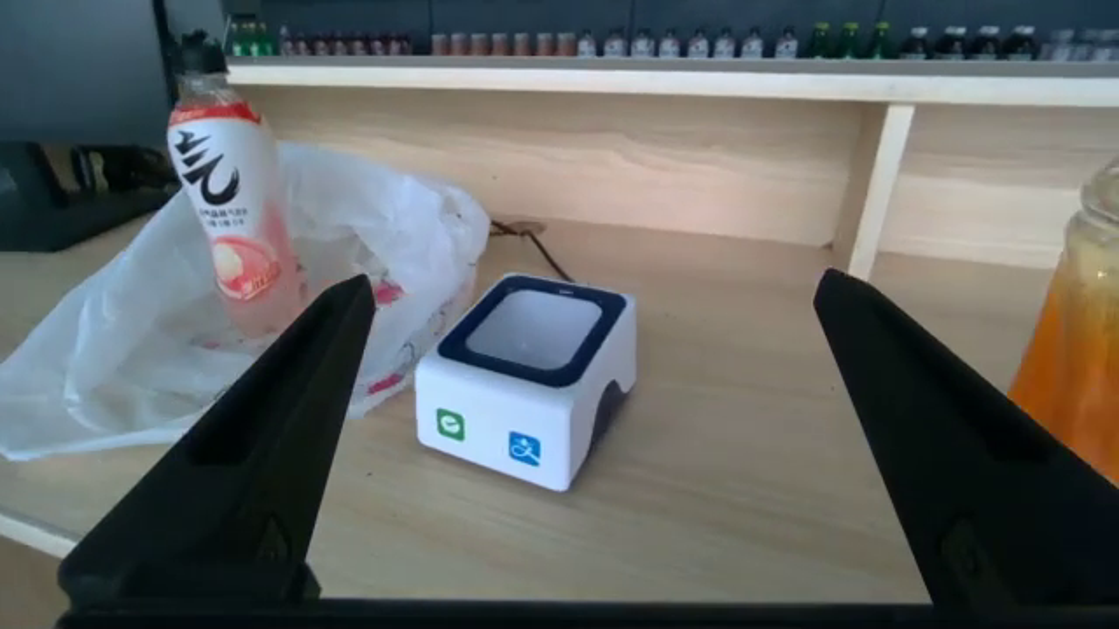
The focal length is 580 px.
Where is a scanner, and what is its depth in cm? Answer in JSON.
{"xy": [523, 380], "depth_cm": 29.9}
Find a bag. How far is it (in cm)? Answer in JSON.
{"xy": [105, 378], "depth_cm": 37.5}
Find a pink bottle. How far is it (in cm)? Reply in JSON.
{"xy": [228, 208], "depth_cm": 40.7}
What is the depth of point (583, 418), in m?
0.291
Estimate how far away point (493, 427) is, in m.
0.299
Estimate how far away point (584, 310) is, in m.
0.347
